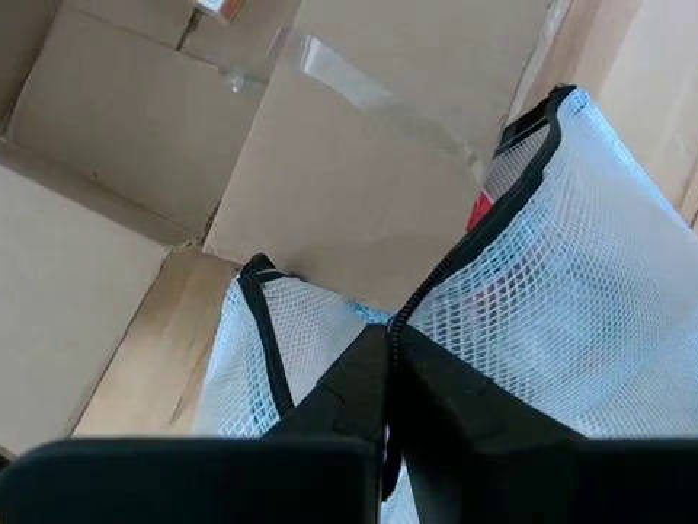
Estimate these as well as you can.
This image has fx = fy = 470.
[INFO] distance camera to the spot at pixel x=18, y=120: 40 cm
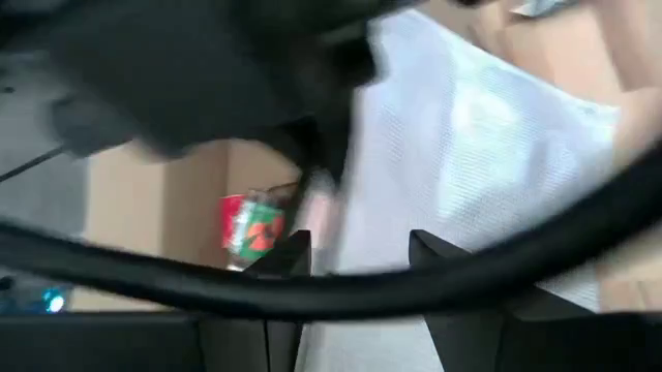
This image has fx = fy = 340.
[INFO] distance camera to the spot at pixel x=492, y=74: 36 cm
